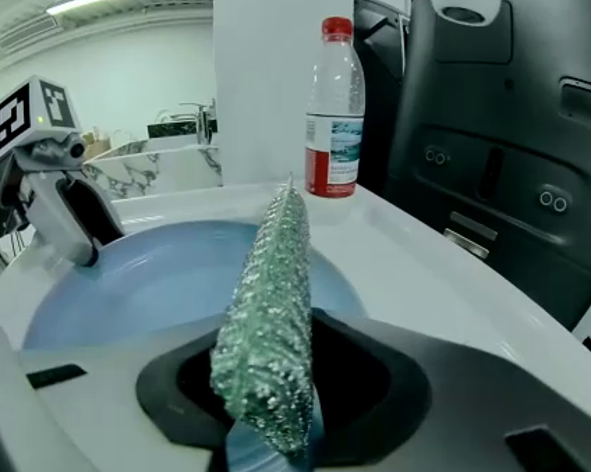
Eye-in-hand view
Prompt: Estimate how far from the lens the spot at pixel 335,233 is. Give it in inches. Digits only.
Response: 9.5

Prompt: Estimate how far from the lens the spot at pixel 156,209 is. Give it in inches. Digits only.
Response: 10.2

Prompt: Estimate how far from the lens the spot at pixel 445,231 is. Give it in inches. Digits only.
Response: 15.6

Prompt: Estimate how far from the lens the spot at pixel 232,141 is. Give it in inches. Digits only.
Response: 12.4

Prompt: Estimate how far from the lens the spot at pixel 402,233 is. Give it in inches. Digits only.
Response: 8.7

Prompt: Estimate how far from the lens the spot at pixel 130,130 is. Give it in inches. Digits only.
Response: 108.1

